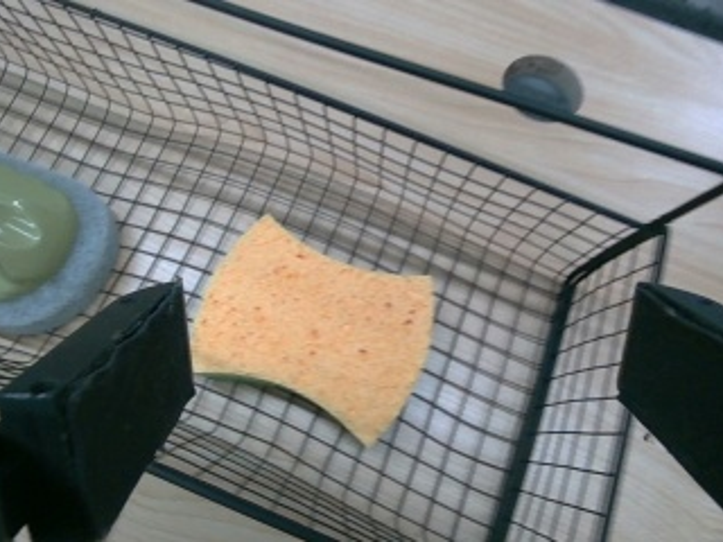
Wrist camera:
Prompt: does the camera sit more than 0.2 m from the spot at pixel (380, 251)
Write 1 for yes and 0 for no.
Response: 1

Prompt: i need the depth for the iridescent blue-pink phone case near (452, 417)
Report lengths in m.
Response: I can't see the iridescent blue-pink phone case here.

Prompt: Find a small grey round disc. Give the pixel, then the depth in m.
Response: (543, 80), 0.309 m

